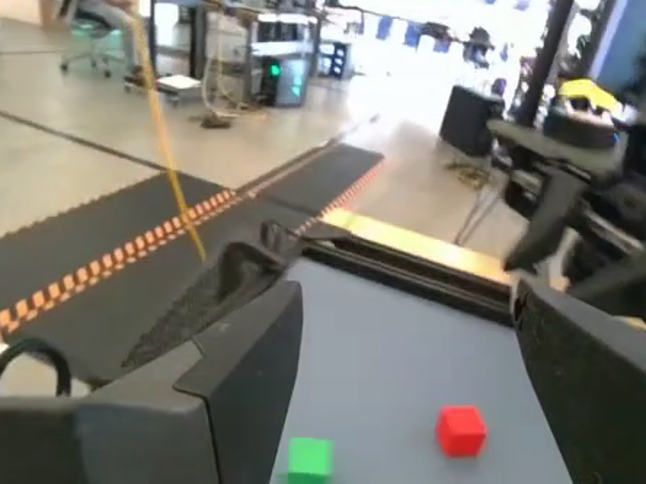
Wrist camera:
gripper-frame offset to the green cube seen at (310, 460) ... Left 0.047m, then down 0.217m, then forward 0.162m
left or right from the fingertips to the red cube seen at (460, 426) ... Right
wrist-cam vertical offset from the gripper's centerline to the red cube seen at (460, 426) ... Down 0.236m
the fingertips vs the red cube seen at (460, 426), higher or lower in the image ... Higher
